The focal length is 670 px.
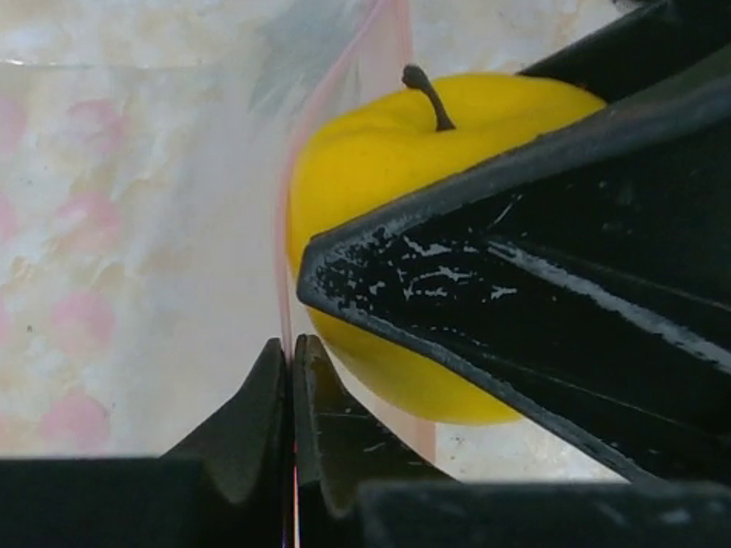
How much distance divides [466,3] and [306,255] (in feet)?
0.711

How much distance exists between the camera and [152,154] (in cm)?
26.3

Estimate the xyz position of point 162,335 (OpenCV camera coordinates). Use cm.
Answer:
(-7.9, 2.4, 25.1)

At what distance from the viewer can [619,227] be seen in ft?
0.315

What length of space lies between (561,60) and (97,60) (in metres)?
0.193

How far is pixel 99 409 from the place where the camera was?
0.242 m

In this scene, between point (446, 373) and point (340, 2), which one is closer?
point (446, 373)

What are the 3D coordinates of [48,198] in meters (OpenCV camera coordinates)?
(-0.127, -0.030, 0.253)

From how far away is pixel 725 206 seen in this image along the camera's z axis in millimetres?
89

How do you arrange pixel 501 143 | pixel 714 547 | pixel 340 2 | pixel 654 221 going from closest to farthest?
pixel 714 547 < pixel 654 221 < pixel 501 143 < pixel 340 2

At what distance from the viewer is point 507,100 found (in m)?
0.140

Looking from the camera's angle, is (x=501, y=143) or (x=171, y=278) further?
(x=171, y=278)

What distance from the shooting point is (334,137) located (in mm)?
135

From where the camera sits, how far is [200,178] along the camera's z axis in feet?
0.867

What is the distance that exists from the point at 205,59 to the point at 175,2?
2.9 cm

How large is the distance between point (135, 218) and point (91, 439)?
0.087 metres

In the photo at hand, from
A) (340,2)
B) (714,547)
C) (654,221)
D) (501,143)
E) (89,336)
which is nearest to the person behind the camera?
(714,547)

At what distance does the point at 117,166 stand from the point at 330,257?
176 mm

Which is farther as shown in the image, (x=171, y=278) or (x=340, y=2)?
(x=340, y=2)

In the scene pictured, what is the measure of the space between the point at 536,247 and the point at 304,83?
7.83 inches

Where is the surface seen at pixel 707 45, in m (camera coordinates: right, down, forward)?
(0.074, -0.050, 0.153)

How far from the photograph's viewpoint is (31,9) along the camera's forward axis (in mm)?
266

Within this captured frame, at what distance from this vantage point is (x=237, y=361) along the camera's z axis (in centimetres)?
25.4
